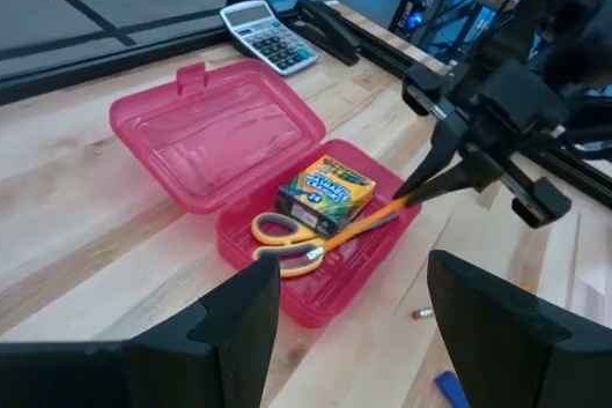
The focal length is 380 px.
The gripper lines up with the yellow-handled scissors by moving to the left.
camera-frame move from the yellow-handled scissors at [301, 240] to the green-and-yellow crayon box at [324, 195]: 0.9 inches right, 1.8 inches up and 0.3 inches forward
